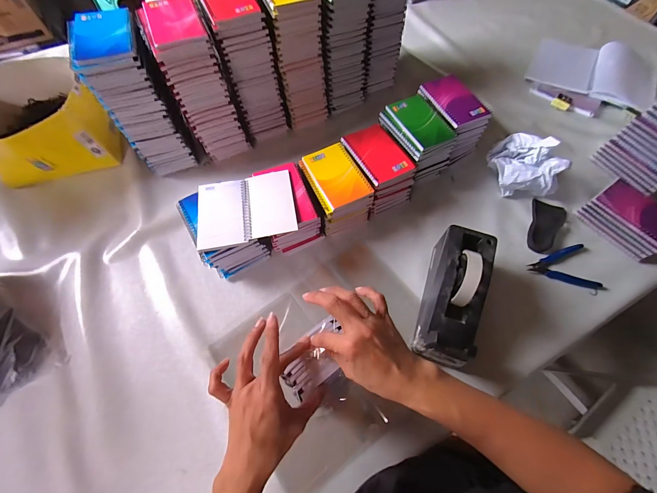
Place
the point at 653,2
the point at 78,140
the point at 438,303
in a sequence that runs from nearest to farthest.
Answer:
the point at 438,303 → the point at 78,140 → the point at 653,2

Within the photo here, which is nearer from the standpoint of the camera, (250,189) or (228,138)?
(250,189)

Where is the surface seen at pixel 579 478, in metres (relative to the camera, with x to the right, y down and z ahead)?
(0.210, 0.193, 0.243)

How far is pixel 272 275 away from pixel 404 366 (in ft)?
1.013

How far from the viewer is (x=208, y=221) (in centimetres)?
48.4

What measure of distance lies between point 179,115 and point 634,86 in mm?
1072

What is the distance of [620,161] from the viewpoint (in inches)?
22.81

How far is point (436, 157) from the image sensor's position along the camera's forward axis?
21.93 inches

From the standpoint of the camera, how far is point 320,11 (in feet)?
1.683

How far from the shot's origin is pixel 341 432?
0.427 m

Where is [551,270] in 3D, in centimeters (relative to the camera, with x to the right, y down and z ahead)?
(40.0, 4.2, 52.1)

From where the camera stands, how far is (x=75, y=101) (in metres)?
0.522

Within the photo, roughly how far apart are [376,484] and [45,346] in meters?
0.538

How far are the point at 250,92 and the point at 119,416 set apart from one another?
59.8 centimetres

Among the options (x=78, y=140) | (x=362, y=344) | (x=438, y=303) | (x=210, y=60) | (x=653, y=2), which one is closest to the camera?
(x=362, y=344)

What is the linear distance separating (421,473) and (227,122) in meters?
0.662

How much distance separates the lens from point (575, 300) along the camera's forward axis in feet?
1.626

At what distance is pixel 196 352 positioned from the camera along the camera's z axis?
47.6 cm

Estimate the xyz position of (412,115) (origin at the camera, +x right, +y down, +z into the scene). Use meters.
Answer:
(0.164, -0.253, 0.564)

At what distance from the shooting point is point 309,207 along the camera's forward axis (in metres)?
0.497

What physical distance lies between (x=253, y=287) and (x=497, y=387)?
1.396ft

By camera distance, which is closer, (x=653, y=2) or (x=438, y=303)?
(x=438, y=303)

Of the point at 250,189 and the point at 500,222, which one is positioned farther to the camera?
the point at 500,222
